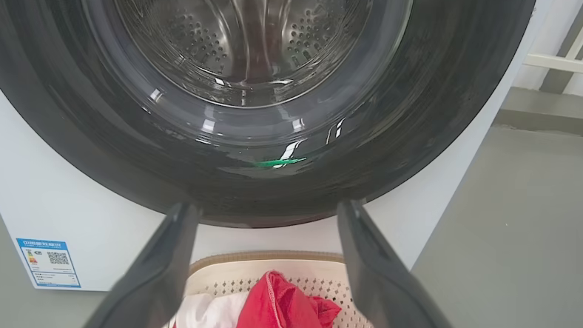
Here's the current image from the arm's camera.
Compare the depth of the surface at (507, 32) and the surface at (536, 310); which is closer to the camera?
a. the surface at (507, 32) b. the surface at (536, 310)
a. the surface at (507, 32)
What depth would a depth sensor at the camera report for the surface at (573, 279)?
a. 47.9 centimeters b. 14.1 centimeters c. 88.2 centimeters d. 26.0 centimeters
c. 88.2 centimeters
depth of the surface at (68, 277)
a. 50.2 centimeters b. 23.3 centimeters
a. 50.2 centimeters
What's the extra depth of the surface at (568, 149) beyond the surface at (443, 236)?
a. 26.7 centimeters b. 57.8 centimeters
b. 57.8 centimeters
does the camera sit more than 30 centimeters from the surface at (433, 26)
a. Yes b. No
a. Yes
